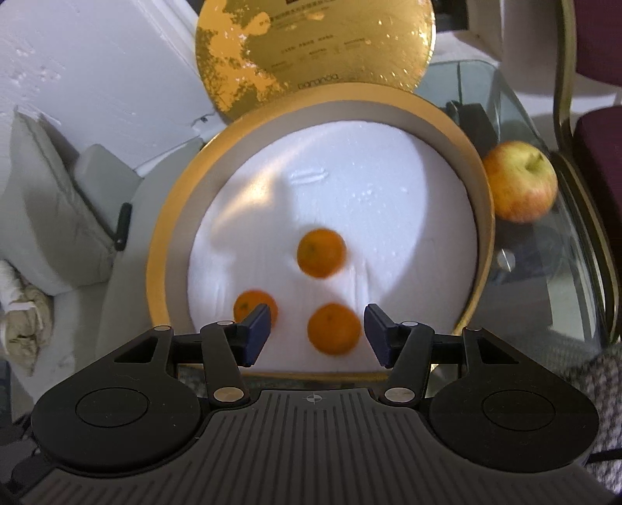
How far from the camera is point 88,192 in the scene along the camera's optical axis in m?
0.515

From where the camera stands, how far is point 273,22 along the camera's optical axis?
0.324 m

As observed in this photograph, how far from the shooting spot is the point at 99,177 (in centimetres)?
54.2

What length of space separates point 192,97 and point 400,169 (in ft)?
1.371

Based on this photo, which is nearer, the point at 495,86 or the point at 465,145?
the point at 465,145

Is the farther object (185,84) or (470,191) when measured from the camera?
(185,84)

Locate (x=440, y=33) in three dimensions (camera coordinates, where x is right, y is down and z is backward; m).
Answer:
(0.242, -0.424, -0.421)

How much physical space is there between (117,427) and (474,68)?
0.581 m

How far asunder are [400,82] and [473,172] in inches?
7.29

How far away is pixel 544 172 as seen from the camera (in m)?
0.198

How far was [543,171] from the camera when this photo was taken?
0.198 m

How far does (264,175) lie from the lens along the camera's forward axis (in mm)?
385

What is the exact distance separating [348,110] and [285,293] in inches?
9.51

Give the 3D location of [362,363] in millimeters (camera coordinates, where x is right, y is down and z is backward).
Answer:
(40, 104, -241)

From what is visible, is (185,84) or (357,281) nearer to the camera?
(357,281)

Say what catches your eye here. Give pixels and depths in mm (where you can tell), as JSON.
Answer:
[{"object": "apple", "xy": [520, 181], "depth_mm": 202}, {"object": "glass worktop", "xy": [544, 280]}, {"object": "gold-rimmed gift box", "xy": [167, 248], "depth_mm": 340}]

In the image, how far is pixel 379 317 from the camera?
11.3 cm

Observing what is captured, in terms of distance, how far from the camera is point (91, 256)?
0.501m
